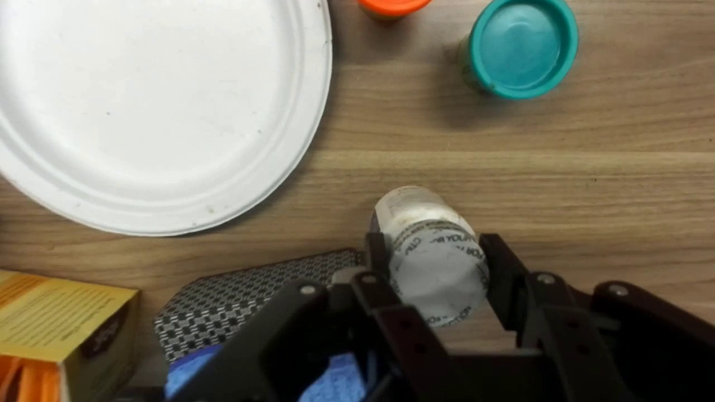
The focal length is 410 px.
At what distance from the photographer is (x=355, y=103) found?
253 millimetres

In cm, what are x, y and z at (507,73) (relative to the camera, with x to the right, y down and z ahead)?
(7.3, -6.4, 20.2)

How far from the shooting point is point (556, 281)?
12.5cm

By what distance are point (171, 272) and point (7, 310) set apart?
0.086m

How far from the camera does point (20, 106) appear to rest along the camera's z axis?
0.244 meters

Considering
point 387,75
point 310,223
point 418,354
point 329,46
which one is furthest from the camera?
point 310,223

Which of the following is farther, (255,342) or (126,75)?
(126,75)

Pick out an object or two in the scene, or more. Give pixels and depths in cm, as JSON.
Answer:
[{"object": "white bottle", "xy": [438, 273], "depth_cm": 15.5}]

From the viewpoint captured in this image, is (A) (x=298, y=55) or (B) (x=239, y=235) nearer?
(A) (x=298, y=55)

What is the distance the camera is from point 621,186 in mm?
267

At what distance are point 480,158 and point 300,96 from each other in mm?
119

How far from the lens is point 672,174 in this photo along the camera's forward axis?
10.47 inches

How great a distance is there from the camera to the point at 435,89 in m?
0.251

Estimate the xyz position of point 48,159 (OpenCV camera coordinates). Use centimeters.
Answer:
(-18.8, -2.6, 24.8)

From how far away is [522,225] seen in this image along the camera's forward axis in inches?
10.74

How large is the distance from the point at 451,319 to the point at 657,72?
214 millimetres

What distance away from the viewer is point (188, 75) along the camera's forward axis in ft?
0.805

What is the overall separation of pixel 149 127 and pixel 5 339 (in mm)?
134
